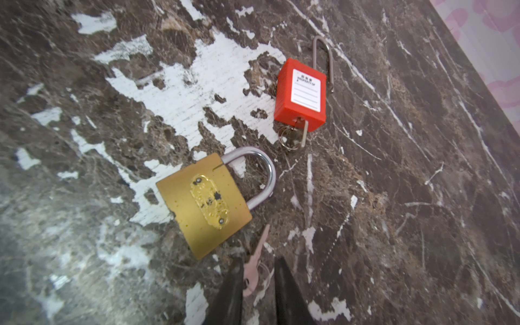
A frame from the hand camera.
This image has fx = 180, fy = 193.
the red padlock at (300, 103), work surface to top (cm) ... 2.1
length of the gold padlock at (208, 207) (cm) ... 6.9
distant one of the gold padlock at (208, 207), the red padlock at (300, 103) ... red padlock
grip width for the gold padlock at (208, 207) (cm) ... 4.6
